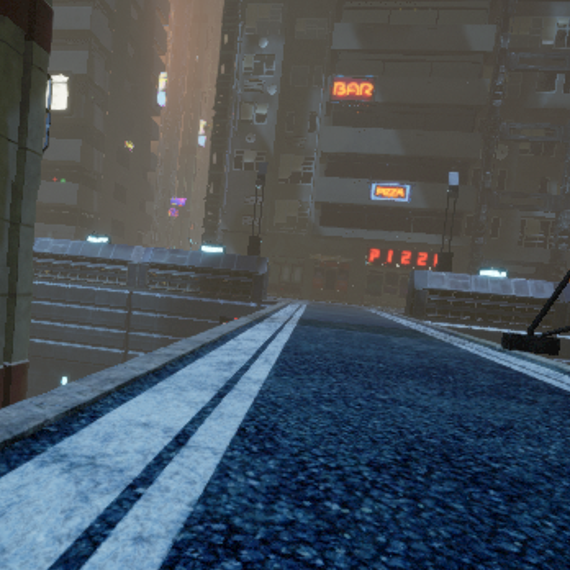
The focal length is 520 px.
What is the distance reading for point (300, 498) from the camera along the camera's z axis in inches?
71.7

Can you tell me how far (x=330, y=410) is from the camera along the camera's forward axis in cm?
327

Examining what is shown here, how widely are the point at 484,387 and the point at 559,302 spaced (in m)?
20.4

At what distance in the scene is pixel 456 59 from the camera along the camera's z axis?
3297 cm

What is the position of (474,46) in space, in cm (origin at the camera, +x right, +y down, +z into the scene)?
(1044, -1341, 3258)

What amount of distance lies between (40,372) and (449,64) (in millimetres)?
28649

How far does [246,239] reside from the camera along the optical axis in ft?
119

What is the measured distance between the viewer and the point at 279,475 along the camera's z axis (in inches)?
79.3

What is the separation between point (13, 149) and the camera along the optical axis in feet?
38.7

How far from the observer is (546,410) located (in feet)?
13.7

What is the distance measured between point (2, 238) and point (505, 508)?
1232cm

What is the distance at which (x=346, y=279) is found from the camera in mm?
35919

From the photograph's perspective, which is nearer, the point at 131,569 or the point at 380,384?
the point at 131,569

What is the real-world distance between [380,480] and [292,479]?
14.7 inches

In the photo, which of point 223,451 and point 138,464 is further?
point 223,451

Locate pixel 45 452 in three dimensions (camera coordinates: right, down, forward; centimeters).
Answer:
(-98, 69, 198)

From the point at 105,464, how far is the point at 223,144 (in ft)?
118

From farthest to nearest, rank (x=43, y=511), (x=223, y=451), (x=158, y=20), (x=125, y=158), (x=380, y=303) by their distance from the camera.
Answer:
(x=158, y=20) → (x=125, y=158) → (x=380, y=303) → (x=223, y=451) → (x=43, y=511)

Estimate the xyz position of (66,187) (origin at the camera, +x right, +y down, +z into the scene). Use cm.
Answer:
(-1559, -680, 3580)

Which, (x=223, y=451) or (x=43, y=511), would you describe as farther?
(x=223, y=451)

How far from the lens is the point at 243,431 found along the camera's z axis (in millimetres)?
2555

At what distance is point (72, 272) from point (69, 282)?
503 mm

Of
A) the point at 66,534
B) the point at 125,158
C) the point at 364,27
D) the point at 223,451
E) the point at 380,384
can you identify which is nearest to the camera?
the point at 66,534
